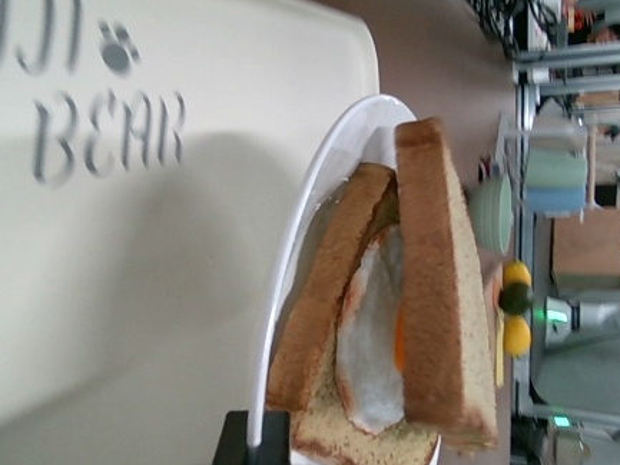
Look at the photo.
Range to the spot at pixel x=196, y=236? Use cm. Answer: Roughly 26.4 cm.
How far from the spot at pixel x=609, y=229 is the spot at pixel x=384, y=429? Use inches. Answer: Estimated: 120.2 in.
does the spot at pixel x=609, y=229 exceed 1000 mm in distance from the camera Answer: yes
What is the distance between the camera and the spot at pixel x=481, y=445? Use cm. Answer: About 21.2 cm.
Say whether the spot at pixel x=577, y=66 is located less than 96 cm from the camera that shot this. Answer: no
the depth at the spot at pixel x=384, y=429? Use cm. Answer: About 20.6 cm.
